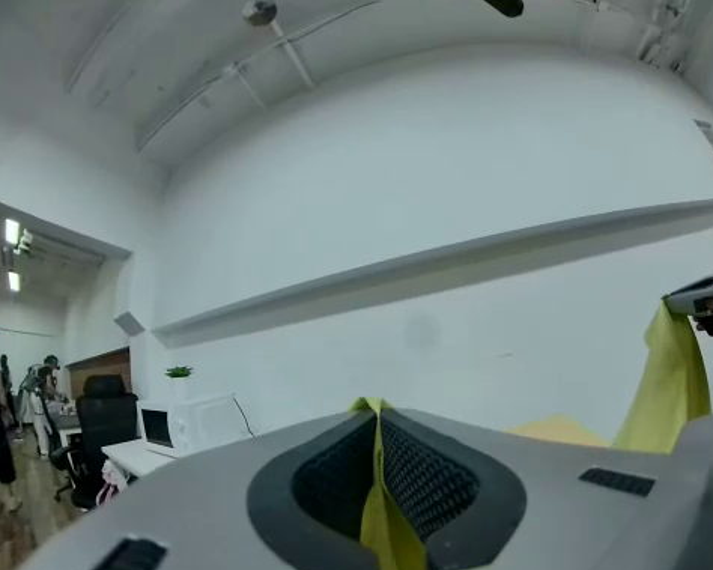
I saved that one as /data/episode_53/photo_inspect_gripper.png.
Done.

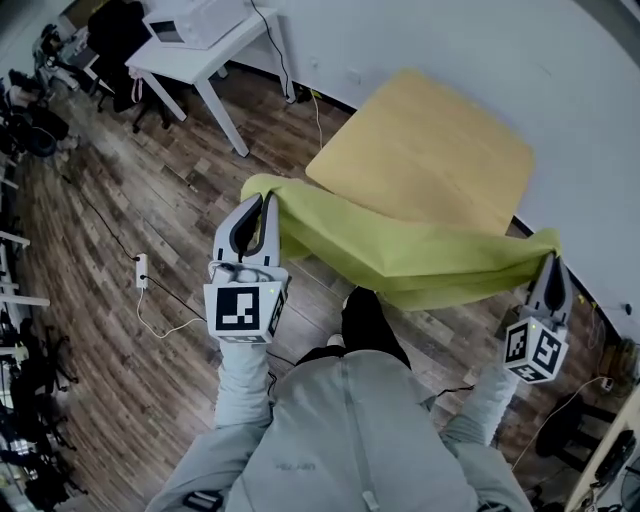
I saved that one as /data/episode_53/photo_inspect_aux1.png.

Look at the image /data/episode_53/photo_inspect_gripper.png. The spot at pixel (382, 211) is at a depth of 100.0 cm.
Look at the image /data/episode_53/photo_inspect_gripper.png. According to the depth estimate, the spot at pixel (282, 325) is 122.0 cm from the camera.
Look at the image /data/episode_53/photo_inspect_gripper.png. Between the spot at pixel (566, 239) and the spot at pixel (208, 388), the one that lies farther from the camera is the spot at pixel (208, 388).
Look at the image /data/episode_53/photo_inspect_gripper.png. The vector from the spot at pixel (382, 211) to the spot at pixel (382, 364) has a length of 70.2 cm.
